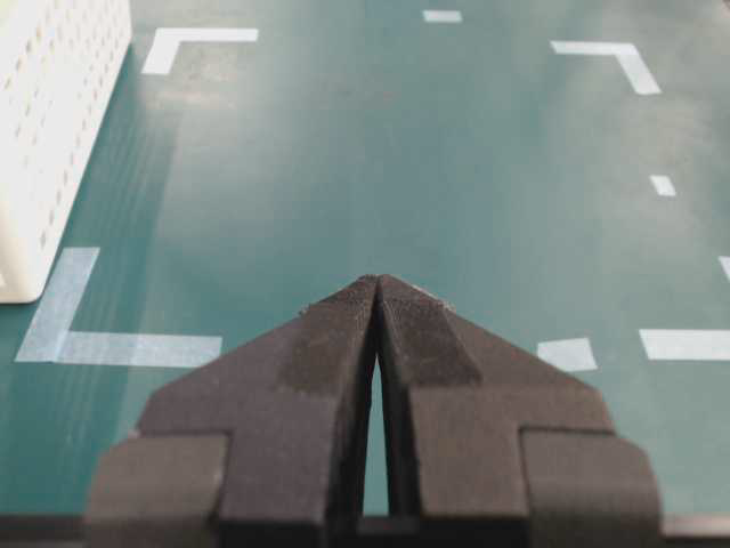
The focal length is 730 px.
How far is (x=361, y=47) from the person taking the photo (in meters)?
0.536

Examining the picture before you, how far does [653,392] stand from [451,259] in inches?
4.55

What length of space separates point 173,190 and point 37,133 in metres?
0.090

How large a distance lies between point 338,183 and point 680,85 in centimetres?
27.5

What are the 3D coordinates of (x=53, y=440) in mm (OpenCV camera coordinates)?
(-120, 69, 290)

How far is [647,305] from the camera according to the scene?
0.359 metres

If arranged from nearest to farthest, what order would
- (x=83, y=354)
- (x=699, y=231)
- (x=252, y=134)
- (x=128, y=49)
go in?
1. (x=83, y=354)
2. (x=699, y=231)
3. (x=252, y=134)
4. (x=128, y=49)

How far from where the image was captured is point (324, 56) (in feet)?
1.721

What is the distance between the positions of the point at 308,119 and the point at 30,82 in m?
0.185

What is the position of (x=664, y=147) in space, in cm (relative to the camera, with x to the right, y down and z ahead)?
(19.8, -7.7, 45.9)

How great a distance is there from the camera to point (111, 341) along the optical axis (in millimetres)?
328

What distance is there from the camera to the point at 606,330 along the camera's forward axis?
0.345 metres

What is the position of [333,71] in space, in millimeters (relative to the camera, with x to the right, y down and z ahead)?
(-13, -139, 510)

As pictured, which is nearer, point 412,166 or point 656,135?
point 412,166

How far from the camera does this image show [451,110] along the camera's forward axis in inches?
18.88

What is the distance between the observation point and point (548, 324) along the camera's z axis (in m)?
0.347

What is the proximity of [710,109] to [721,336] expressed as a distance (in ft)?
0.714

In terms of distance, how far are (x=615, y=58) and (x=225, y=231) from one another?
335 mm

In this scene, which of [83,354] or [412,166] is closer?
[83,354]

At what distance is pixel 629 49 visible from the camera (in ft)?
1.810

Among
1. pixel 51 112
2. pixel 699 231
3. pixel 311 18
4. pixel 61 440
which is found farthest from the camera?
pixel 311 18

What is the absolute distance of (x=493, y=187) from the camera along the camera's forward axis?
0.422 m

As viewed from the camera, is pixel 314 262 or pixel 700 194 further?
pixel 700 194
